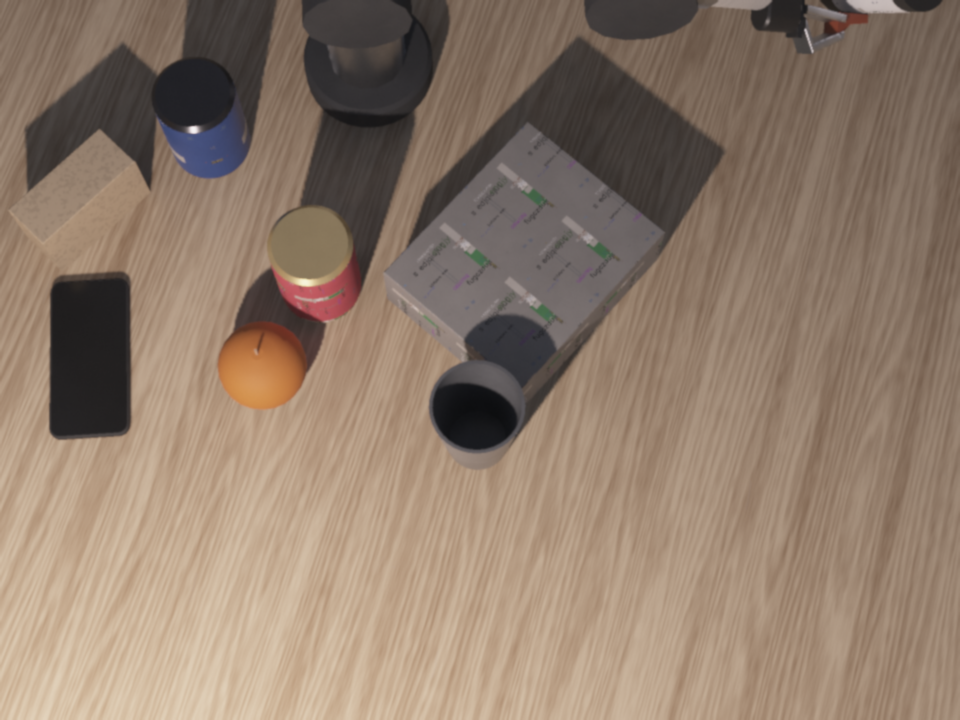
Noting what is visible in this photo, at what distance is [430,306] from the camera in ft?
4.767

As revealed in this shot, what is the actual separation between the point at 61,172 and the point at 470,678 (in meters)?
0.574

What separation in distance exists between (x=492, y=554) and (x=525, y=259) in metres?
0.260

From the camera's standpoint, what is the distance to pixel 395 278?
1460mm

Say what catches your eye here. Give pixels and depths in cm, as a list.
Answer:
- phone [89, 359]: 150.8 cm

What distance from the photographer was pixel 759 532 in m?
1.469

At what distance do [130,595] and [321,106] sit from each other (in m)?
0.486

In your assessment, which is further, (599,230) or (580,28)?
(580,28)

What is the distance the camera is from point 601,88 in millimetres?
1592

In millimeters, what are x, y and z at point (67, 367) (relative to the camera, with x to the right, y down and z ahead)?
(-371, 7, 1505)

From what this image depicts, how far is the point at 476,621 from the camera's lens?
56.98 inches

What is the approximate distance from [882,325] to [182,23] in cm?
72.2

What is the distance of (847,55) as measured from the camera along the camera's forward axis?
1602 mm

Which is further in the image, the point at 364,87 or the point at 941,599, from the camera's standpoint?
the point at 364,87

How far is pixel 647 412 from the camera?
1501mm

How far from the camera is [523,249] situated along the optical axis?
4.816 ft

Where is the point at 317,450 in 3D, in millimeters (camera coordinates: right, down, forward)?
(-145, 81, 1491)
